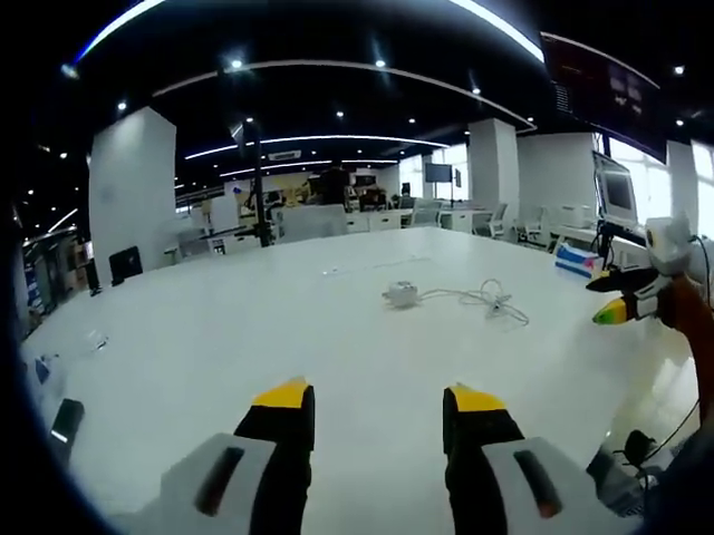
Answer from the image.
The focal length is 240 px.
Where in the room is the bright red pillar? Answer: There's no red pillar; the pillars are white.
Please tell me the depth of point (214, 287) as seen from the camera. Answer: approx. 0.524 metres
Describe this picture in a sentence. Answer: A wide-angle view from a gripper with yellow-tipped fingers shows a large white table with a few items on it, in an office with a dark ceiling, desks and chairs.
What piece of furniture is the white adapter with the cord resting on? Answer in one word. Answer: Table
